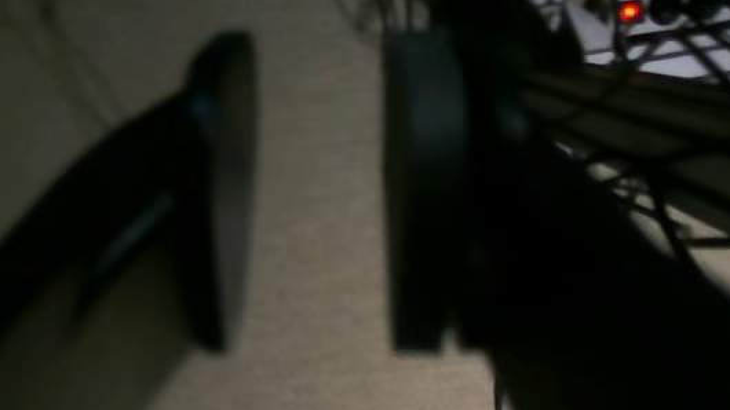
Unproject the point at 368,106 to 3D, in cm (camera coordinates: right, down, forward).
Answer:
(0.3, -12.2, 91.7)

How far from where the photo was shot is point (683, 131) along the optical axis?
39.7 cm

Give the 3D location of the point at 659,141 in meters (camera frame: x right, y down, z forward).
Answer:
(0.163, -0.036, 0.418)

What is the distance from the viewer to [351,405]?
1.00 metres

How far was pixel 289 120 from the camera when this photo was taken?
0.92m

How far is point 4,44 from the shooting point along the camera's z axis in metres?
0.92

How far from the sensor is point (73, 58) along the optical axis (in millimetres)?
919

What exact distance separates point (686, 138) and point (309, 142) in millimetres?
585

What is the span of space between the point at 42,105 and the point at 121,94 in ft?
0.34

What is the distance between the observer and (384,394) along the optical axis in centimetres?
100.0

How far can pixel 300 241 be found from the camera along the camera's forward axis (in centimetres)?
95.0

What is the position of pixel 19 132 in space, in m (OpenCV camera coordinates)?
(-0.439, -0.092, 0.935)

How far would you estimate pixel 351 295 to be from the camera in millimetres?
966

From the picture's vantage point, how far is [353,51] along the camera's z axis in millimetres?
906
